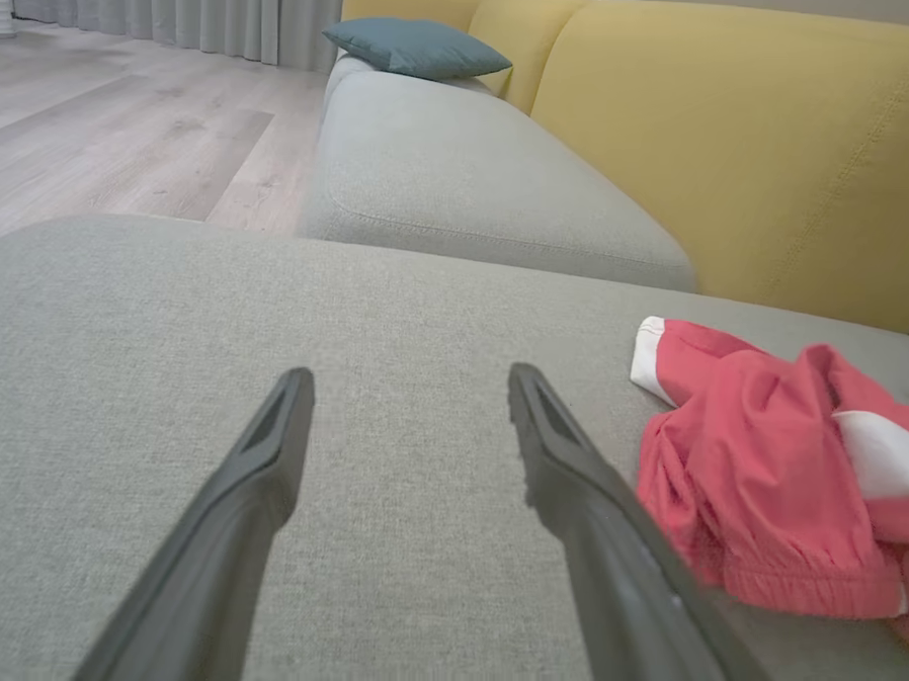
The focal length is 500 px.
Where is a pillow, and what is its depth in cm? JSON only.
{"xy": [423, 50], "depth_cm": 150.8}
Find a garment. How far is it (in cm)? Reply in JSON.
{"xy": [815, 505], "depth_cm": 18.0}
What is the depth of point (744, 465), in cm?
18.8
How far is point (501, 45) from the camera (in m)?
1.858
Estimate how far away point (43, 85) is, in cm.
190.7
